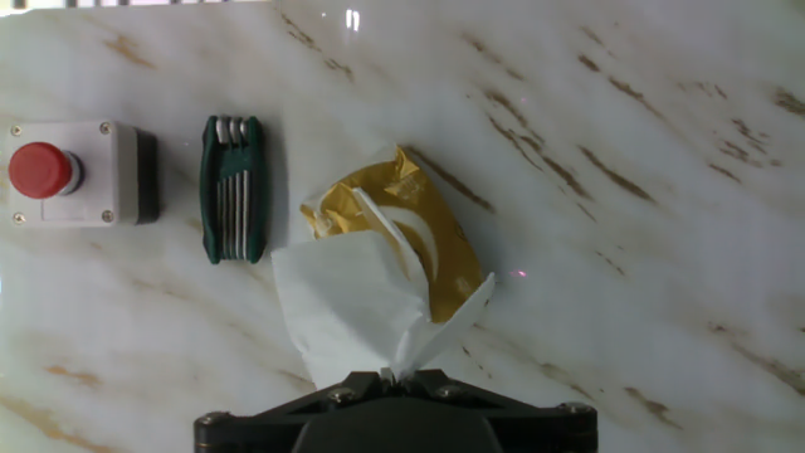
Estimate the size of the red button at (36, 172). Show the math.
True size ~ 3.4 cm
Opposite edges: (18, 191), (59, 150)
Apparent size = sqrt((59 - 18)**2 + (191 - 150)**2) = 58 px
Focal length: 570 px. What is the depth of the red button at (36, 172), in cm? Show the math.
Distance = focal length * true size / apparent size = 570 * 3.4 / 58 = 33.4 cm
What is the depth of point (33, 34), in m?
0.433
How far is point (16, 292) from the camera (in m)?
0.436
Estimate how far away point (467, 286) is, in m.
0.399
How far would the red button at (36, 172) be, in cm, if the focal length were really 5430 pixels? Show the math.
Distance = focal length * true size / apparent size = 5430 * 3.4 / 58 = 318.3 cm
